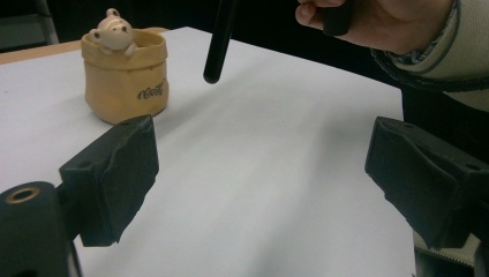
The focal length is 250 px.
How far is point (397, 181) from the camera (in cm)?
8.2
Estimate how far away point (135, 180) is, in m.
0.08
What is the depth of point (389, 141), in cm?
8.5
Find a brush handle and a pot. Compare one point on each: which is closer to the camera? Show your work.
Brush handle: at (217, 44), depth ≈ 16.0 cm
Pot: at (126, 81), depth ≈ 23.5 cm
Comparison: 16.0 < 23.5
Answer: brush handle
